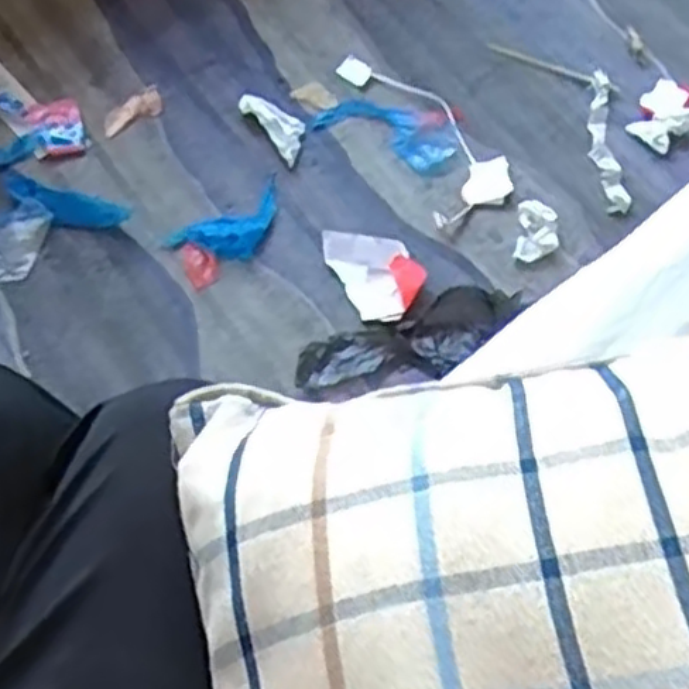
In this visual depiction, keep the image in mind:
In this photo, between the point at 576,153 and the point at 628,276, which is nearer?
the point at 628,276

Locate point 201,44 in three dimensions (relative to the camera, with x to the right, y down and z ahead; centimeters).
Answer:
(-17.7, -37.1, 113.3)

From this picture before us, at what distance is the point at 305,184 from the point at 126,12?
32.3 cm

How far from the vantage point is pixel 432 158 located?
1089 mm

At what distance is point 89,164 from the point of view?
42.71 inches

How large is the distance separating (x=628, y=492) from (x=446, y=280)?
2.381 ft

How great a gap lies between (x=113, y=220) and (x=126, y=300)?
0.311 ft

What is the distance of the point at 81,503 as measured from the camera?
0.448 m

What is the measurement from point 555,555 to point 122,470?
22.0cm

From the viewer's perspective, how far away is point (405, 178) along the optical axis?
1086 millimetres

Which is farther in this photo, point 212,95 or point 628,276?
point 212,95

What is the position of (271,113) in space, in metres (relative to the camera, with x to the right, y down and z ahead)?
(-0.087, -0.276, 1.096)

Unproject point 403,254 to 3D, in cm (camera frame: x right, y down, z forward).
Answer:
(6.7, -10.2, 104.7)

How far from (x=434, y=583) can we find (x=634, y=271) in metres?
0.261

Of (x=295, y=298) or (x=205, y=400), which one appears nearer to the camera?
(x=205, y=400)

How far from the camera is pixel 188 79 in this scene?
111.1cm

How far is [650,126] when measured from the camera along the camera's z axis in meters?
1.091

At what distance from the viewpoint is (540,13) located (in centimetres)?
115.1

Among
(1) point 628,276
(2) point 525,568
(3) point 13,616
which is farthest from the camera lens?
(1) point 628,276

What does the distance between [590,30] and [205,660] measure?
38.93 inches

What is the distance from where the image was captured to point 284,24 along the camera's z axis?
1157 mm

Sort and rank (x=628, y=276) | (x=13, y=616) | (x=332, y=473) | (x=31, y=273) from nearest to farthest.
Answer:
(x=332, y=473), (x=13, y=616), (x=628, y=276), (x=31, y=273)

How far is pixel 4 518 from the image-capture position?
0.526m
